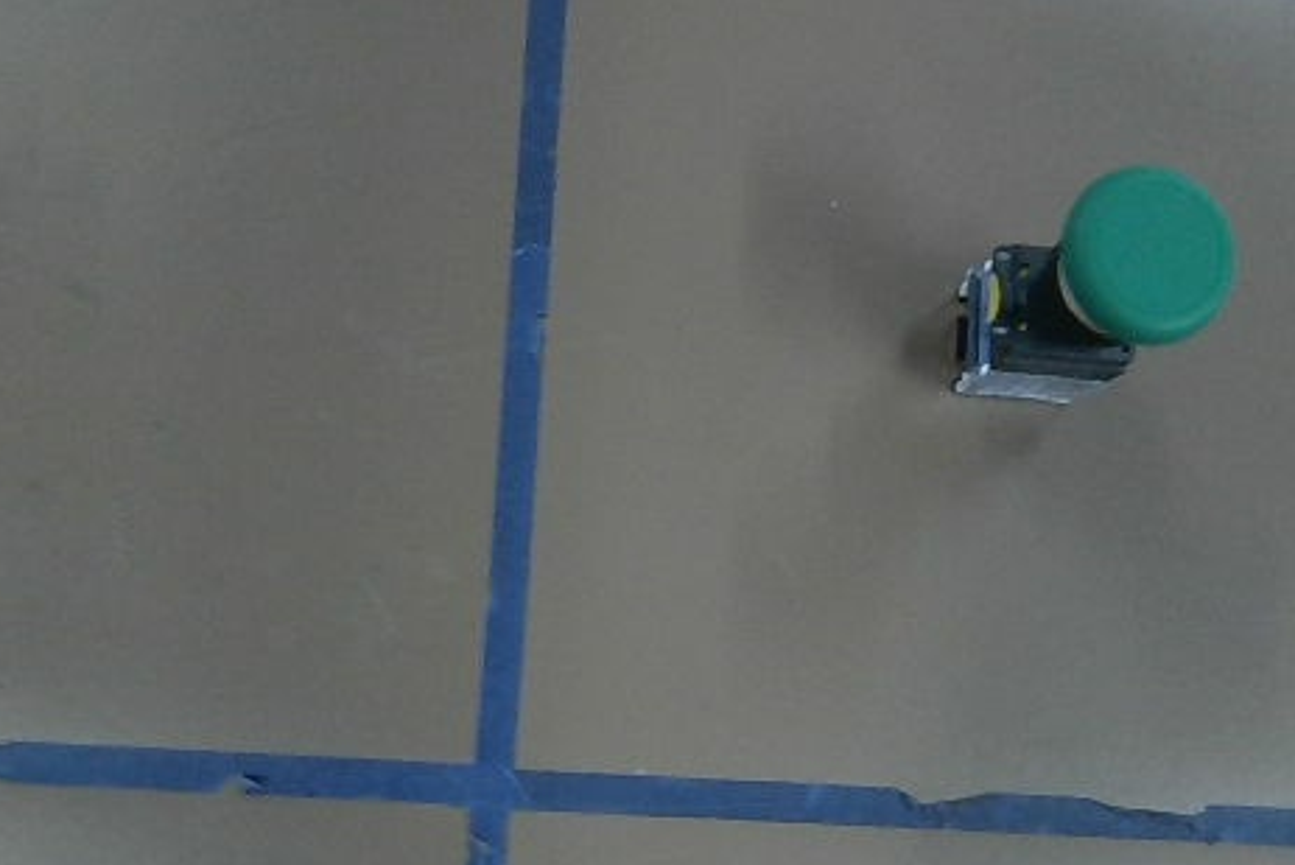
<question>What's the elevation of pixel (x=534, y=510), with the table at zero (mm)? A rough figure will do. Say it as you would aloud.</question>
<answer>Zero millimetres</answer>
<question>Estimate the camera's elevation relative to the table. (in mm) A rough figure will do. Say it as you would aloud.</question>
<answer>Three hundred twenty-seven millimetres</answer>
